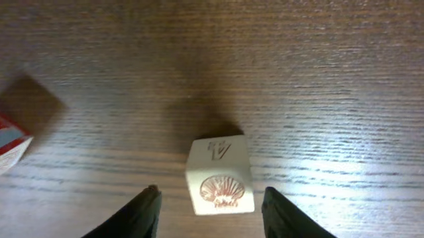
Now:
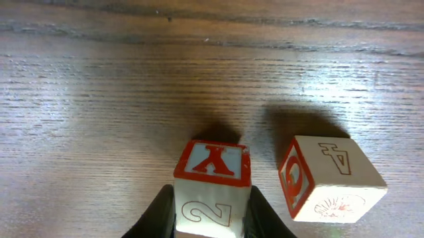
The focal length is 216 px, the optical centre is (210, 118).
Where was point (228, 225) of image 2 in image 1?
out of view
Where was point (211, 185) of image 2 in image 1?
out of view
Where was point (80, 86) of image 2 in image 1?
[24, 210]
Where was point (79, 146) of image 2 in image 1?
out of view
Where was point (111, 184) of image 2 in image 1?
out of view
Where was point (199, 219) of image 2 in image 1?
out of view
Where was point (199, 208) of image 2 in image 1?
out of view
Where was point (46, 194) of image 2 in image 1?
out of view
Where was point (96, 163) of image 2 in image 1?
out of view
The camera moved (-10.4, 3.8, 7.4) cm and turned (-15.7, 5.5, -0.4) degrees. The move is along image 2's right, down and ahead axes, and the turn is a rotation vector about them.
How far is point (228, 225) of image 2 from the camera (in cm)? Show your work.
Same point in image 1: out of view, so can't triangulate
Estimated depth ~ 8.8 cm
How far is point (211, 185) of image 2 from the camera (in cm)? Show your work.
Same point in image 1: out of view, so can't triangulate
Estimated depth ~ 8.3 cm
